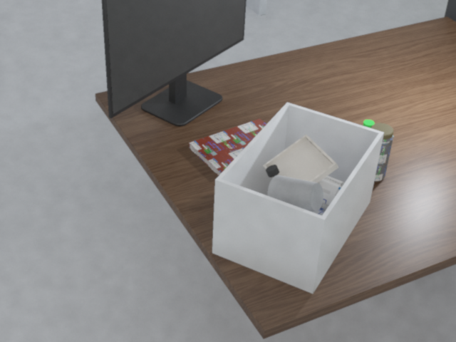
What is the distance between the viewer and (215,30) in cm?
228.9

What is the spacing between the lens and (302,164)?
177.8cm

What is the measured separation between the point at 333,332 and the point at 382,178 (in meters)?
0.79

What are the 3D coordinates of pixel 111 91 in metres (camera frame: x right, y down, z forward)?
(-0.310, -0.212, 2.000)

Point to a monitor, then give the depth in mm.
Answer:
(166, 53), 2130 mm

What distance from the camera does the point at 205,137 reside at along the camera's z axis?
2136 millimetres

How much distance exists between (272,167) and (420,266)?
422 millimetres

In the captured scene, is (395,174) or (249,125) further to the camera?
(249,125)

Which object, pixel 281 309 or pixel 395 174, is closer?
pixel 281 309

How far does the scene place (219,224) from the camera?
1.72 m

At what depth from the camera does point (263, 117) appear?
226.8 centimetres

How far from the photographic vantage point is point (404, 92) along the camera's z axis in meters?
2.42

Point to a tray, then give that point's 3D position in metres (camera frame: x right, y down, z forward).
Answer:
(303,161), at (0.180, -0.023, 1.783)

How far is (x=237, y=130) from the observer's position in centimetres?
217.2

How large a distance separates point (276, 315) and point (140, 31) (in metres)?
0.85

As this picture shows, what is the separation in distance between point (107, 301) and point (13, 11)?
8.115 ft

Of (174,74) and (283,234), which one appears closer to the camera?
(283,234)

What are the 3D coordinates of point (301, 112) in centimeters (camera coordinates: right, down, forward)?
(18.6, -14.8, 190.8)

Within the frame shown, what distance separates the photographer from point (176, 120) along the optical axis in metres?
2.22
